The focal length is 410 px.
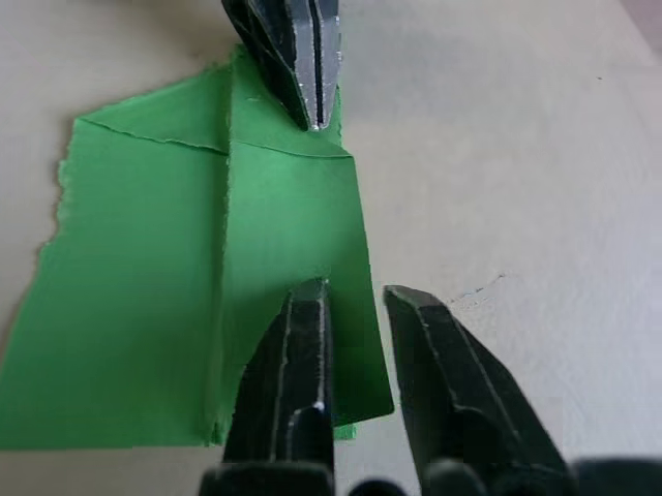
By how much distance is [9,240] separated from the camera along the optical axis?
9.1 cm

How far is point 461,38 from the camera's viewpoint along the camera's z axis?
169 millimetres

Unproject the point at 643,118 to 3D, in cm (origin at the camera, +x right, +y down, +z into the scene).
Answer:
(14.6, -5.9, 18.7)

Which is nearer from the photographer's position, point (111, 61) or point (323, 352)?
point (323, 352)

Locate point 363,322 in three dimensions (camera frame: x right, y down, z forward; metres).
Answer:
(0.008, 0.020, 0.102)

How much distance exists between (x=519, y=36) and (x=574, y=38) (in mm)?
36

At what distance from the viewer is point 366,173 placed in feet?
0.422

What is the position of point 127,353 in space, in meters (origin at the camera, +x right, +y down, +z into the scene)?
(-0.045, 0.024, 0.088)

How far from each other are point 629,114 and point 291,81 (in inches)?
6.49

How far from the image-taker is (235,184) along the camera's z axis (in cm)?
11.3

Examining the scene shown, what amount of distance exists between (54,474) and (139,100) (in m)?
0.094

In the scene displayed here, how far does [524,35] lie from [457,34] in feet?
0.125

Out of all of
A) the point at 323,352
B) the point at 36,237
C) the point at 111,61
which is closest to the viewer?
the point at 323,352

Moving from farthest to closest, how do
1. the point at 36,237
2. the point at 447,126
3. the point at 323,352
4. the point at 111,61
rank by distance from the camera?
the point at 447,126, the point at 111,61, the point at 36,237, the point at 323,352

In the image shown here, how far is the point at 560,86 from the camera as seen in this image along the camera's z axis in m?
0.177

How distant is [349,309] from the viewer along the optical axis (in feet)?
0.339

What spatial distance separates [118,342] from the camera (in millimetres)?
89

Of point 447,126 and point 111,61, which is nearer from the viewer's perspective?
point 111,61

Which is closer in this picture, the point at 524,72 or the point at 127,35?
the point at 127,35

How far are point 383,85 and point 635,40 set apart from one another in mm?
163

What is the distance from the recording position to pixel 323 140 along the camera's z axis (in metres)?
0.128

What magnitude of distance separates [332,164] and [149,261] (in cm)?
5.9

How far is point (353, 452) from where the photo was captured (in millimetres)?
91
